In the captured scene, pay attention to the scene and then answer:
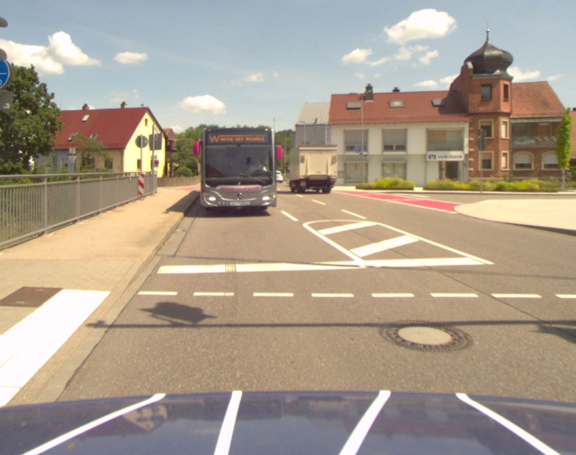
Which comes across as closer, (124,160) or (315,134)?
(124,160)

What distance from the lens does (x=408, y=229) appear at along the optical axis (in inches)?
477

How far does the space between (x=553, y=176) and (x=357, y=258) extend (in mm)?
39725

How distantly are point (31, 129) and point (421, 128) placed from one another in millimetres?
34128

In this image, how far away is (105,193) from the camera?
13646 millimetres

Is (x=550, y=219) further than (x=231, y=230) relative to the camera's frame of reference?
Yes

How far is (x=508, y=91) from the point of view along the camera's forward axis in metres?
40.5

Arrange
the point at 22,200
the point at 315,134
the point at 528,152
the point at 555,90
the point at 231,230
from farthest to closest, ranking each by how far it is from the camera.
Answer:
the point at 315,134
the point at 555,90
the point at 528,152
the point at 231,230
the point at 22,200

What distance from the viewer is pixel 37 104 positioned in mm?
34552

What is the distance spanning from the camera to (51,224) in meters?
9.31

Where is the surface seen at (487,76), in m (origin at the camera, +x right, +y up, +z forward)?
(17.24, 13.36, 39.23)

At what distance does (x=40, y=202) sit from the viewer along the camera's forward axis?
8599 mm

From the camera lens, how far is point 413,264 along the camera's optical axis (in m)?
7.91

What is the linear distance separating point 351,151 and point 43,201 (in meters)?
35.6

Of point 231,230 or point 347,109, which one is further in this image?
point 347,109

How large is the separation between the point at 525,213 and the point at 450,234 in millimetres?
5980

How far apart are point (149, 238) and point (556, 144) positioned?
41582mm

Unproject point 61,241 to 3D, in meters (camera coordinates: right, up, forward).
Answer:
(-4.87, -0.32, 8.97)

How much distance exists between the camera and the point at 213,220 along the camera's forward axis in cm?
1441

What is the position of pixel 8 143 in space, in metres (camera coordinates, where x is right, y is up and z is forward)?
(-24.18, 7.10, 34.65)

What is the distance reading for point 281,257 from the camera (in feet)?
27.6

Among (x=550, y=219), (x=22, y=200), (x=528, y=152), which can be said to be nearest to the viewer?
(x=22, y=200)

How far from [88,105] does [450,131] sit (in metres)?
41.3
